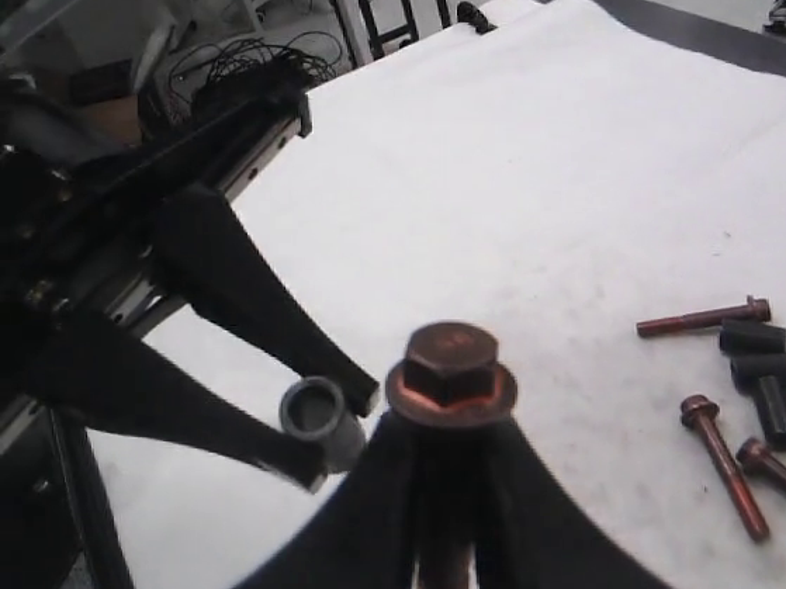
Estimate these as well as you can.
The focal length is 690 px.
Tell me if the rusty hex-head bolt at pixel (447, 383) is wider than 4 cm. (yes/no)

no

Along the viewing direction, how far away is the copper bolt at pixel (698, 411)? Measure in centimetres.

36.0 cm

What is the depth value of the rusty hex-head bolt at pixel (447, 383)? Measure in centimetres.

9.9 cm

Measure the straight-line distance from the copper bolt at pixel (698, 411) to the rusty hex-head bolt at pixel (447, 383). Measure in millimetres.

297 mm

